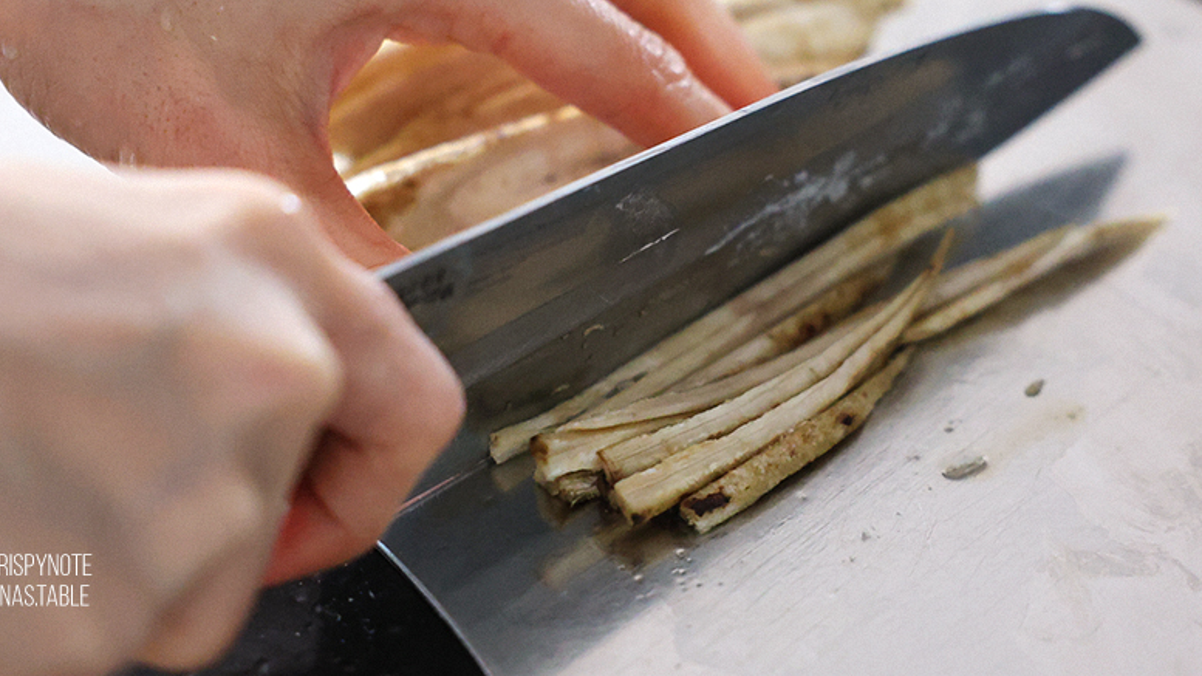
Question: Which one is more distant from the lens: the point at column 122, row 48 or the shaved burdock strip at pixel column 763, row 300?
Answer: the shaved burdock strip at pixel column 763, row 300

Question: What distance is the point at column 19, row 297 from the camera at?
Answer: approx. 11.9 cm

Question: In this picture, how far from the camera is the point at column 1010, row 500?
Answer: approx. 18.4 cm

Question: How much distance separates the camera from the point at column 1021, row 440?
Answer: approx. 19.2 cm

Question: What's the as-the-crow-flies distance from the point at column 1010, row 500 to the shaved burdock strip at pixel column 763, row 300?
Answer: approx. 4.1 cm

